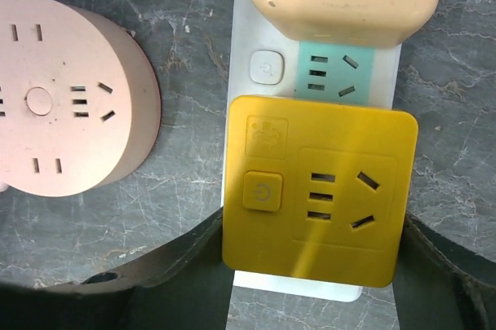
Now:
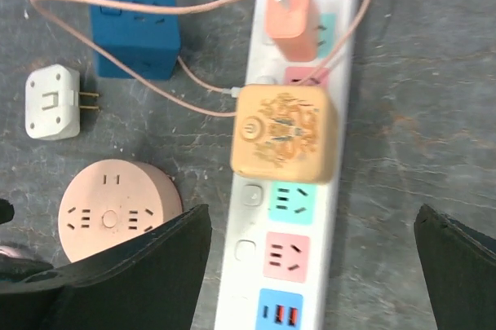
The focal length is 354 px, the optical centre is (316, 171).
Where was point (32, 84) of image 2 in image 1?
out of view
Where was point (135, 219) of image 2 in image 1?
[82, 101]
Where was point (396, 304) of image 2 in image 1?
[478, 203]
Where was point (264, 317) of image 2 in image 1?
hidden
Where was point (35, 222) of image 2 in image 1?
out of view
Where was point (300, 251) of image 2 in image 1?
hidden
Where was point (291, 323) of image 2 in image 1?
hidden
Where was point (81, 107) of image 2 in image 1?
out of view
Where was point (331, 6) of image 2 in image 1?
out of view
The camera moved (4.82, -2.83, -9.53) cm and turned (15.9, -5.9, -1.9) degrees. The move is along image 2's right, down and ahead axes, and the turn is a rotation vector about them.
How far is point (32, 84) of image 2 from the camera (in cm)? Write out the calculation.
In image 1: out of view, so can't triangulate
Depth: about 32.8 cm
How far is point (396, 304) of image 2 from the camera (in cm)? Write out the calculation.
In image 1: (478, 203)
Lens distortion: small
Corrected for the turn = (478, 203) rotated by (-15.9, 5.9, 1.9) degrees = (535, 319)
Disparity in x = 535 - 396 = 139 px
Pixels from centre = 535 - 316 = 219 px
Depth = (focal length * move right - pixels from centre * move ahead) / disparity = (354 * 4.82 - 219 * (-9.53)) / 139 = (1706.28 - (-2087.07)) / 139 = 3793.35 / 139 = 27.3 cm
